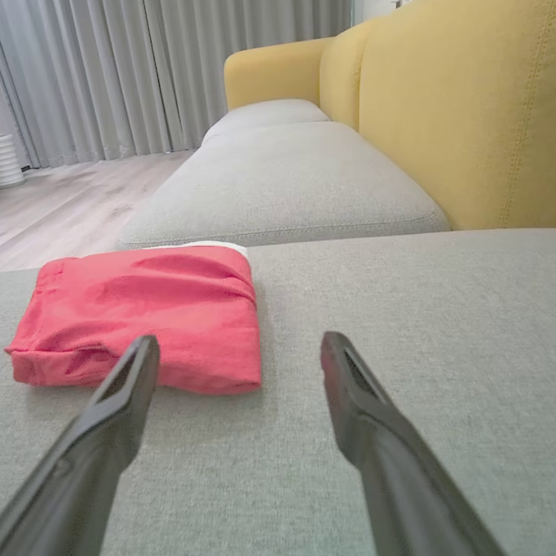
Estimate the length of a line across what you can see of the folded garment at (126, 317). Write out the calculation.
Real size ≈ 16.2 cm
Edges: (22, 317), (258, 317)
Apparent size = 258 - 22 = 236 px
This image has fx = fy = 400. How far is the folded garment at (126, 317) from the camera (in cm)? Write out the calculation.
Depth = focal length · real size / apparent size = 400 · 16.2 / 236 = 27.5 cm
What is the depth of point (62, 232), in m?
1.905
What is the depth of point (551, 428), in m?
0.199
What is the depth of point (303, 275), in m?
0.364
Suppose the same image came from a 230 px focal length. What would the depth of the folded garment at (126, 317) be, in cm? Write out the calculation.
Depth = focal length · real size / apparent size = 230 · 16.2 / 236 = 15.8 cm
